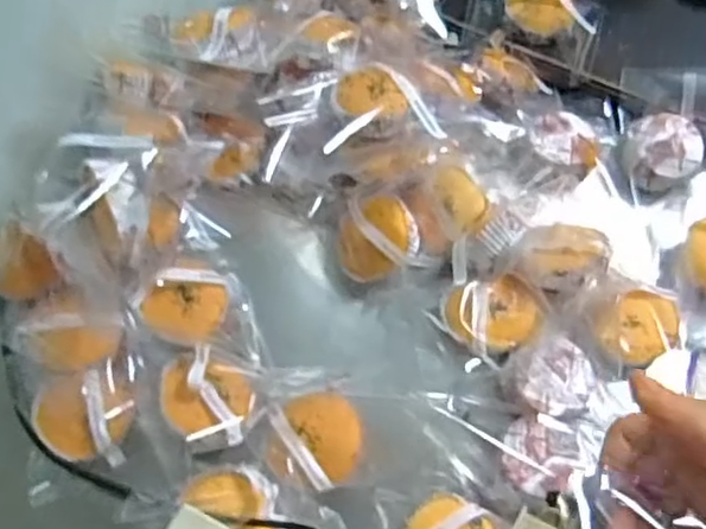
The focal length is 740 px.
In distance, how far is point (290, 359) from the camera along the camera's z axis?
0.713m

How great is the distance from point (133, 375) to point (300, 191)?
9.12 inches

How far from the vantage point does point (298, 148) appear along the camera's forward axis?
0.723m

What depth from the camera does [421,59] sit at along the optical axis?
0.761 meters

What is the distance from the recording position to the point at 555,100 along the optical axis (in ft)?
2.528

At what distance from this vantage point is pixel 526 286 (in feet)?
2.174

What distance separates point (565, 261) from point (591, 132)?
0.570 ft

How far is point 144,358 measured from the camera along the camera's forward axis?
2.155 feet

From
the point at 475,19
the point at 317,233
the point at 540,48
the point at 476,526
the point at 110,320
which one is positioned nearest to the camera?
the point at 476,526

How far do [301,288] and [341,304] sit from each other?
4.2cm

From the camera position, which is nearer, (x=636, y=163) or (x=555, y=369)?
(x=555, y=369)

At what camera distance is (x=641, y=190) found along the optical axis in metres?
0.757

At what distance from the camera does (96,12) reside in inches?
47.19

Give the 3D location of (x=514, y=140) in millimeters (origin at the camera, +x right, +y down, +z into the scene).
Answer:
(165, -127, 747)

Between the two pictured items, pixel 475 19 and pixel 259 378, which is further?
pixel 475 19

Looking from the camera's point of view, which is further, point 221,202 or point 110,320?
point 221,202

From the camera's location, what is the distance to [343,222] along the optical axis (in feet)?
2.353

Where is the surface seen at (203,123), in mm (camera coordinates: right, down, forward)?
(-150, -141, 740)

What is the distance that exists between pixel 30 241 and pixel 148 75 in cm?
18.4

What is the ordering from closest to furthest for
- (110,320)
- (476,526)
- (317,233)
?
(476,526), (110,320), (317,233)

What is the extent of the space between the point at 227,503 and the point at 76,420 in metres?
0.146

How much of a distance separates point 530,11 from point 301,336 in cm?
43.9

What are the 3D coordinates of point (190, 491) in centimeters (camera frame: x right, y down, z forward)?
(-12.5, 17.5, 58.1)
